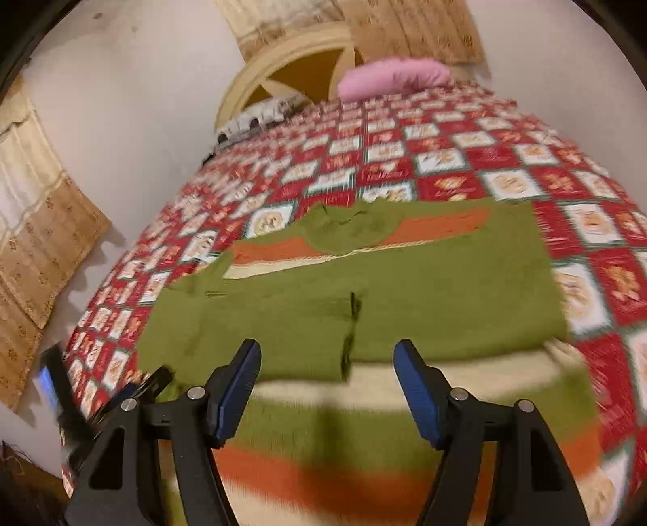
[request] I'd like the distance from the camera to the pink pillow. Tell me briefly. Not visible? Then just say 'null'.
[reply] Maybe 31 inches.
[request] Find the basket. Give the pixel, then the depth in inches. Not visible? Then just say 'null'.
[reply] null
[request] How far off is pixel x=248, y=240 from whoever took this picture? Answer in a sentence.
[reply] I'd estimate 14 inches.
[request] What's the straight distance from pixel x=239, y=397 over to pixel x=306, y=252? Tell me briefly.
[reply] About 9 inches apart.
